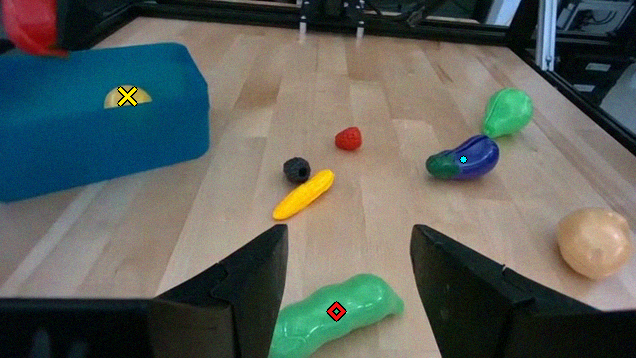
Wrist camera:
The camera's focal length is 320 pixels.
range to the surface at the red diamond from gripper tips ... 8.3 centimetres
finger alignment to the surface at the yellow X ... 19.3 centimetres to the left / 2.8 centimetres up
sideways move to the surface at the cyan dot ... 11.8 centimetres to the right
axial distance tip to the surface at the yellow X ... 21.2 centimetres
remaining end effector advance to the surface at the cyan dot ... 18.3 centimetres
